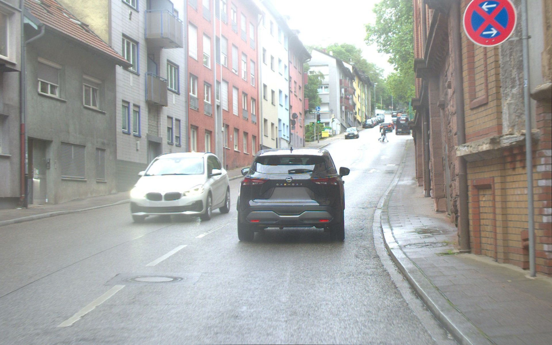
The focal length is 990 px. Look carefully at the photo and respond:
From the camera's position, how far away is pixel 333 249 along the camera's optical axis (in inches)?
618

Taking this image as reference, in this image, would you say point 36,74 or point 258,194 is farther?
point 36,74

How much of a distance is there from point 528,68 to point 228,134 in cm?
4946

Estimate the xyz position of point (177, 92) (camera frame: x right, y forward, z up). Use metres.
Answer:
(-4.68, 47.83, 3.67)

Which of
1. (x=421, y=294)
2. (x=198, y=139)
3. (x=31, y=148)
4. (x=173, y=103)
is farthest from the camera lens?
(x=198, y=139)

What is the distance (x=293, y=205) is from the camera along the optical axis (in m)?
15.7

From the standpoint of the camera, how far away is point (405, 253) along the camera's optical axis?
14007 millimetres

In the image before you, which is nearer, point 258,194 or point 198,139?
point 258,194

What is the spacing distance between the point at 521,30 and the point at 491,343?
4.35m

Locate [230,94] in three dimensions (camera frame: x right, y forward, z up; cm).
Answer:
(-268, 6010, 452)

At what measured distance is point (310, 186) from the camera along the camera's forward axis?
51.1 feet

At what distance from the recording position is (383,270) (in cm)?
1306

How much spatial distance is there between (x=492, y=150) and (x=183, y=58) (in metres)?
38.3

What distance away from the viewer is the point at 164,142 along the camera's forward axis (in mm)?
46159

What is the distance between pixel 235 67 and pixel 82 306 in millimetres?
52439

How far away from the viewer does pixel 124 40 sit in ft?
129

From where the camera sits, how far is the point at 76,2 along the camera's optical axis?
3929 centimetres

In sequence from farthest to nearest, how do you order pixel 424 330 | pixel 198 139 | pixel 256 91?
pixel 256 91
pixel 198 139
pixel 424 330

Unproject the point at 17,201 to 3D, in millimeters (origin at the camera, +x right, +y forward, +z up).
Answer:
(-7537, 28922, -962)

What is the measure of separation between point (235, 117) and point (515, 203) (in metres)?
50.2

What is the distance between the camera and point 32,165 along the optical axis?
2959 centimetres

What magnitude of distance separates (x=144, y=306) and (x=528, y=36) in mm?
5052

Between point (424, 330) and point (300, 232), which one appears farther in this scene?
point (300, 232)
